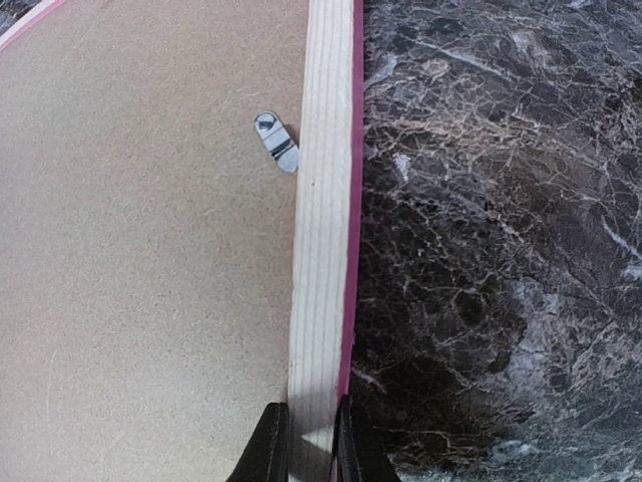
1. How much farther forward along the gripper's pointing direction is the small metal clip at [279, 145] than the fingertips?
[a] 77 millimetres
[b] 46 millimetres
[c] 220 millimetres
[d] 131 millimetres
[b]
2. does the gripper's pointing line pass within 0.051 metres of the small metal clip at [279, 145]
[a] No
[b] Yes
[a]
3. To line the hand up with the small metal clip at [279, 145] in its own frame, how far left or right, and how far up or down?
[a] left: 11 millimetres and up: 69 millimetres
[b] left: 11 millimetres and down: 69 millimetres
[a]
